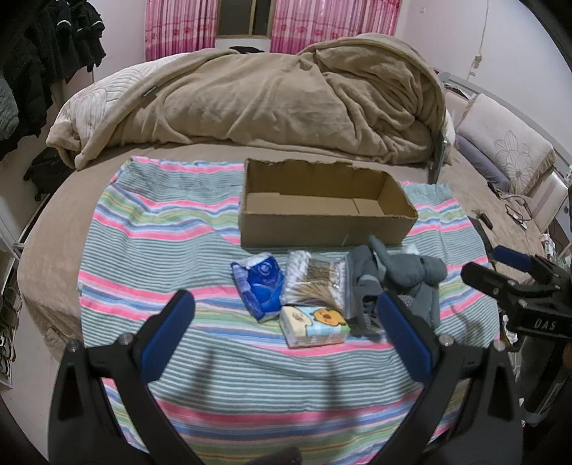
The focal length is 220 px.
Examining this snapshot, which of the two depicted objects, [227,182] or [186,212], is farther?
[227,182]

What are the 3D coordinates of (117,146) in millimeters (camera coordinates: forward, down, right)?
(468, -249, -488)

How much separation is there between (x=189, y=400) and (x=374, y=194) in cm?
41.4

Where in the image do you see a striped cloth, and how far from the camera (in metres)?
[160, 229], 0.299 metres

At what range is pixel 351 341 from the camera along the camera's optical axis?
210 mm

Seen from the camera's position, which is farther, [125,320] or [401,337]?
[125,320]

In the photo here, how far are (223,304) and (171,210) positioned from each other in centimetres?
19.2

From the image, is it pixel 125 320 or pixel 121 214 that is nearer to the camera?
pixel 125 320

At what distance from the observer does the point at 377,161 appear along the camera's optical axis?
590mm

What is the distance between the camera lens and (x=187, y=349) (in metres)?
0.16

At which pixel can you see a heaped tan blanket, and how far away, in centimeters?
(272,103), 47.2 centimeters

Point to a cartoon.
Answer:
(314, 324)

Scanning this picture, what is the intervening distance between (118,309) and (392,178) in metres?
0.46

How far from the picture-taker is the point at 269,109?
0.47m

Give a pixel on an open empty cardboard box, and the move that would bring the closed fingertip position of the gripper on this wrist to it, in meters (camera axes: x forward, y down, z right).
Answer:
[323, 229], offset (0.144, -0.037, 0.050)

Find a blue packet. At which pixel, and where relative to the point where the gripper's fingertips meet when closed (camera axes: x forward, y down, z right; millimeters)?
(260, 283), offset (99, 20, -25)

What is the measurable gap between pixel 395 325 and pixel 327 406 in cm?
13.5

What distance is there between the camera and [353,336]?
220 millimetres

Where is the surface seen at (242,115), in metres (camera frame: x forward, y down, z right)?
(0.468, -0.277, -0.100)

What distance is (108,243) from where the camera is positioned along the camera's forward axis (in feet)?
0.79

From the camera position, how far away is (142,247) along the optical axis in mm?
271

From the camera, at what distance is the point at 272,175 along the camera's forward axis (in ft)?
1.13
